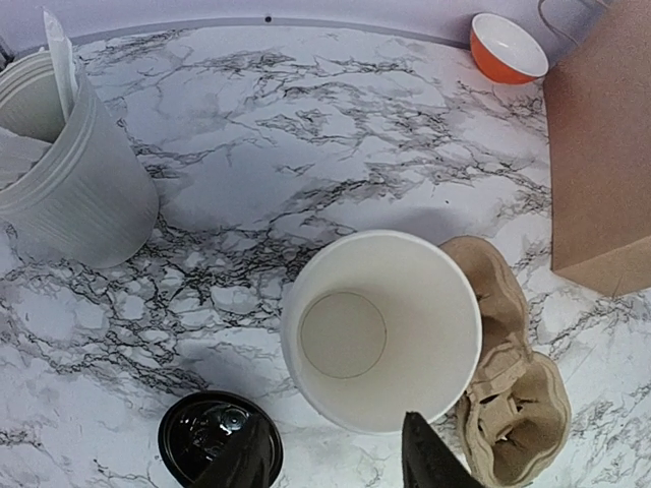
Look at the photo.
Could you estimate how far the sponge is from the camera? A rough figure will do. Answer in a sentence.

There isn't a sponge in this view.

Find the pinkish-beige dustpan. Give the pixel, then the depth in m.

I can't tell, because I don't see any pinkish-beige dustpan.

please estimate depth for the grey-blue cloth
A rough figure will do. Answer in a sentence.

There isn't a grey-blue cloth in this view.

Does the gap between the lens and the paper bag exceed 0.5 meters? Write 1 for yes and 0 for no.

0

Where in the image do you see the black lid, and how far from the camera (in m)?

(204, 438), 0.22 meters

